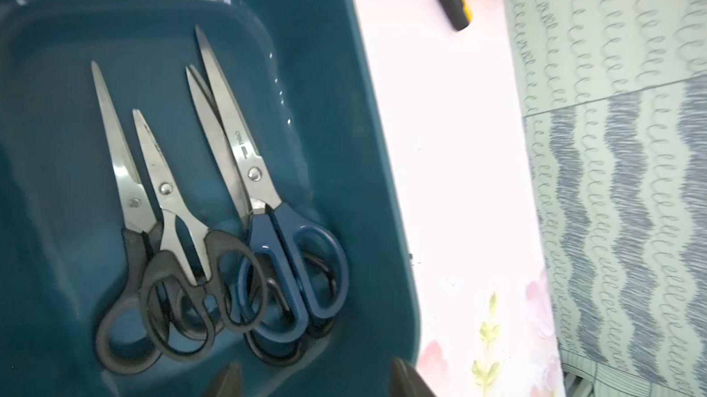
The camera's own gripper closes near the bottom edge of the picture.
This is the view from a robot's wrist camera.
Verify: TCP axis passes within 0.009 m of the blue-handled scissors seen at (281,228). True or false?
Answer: False.
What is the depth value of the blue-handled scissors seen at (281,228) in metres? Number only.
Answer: 0.161
